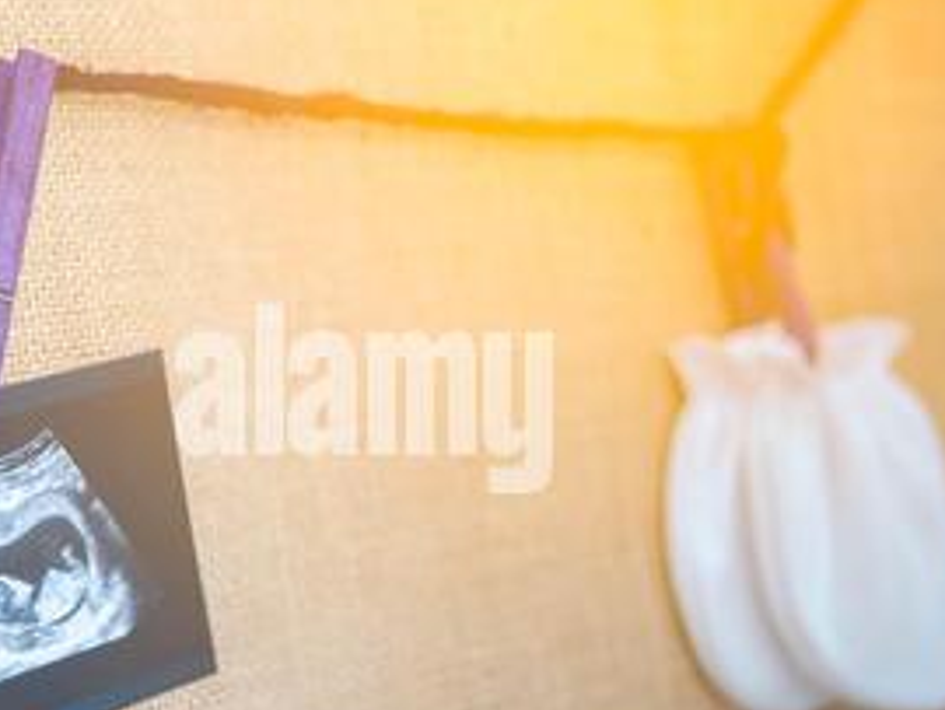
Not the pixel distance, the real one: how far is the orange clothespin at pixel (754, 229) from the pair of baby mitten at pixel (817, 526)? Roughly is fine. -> 8 centimeters.
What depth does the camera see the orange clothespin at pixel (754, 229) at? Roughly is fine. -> 35 centimeters.
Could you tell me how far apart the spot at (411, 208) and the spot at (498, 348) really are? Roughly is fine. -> 4 centimeters.
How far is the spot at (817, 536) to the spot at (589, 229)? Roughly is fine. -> 10 centimeters.
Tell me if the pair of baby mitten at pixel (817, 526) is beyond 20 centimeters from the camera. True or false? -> True.
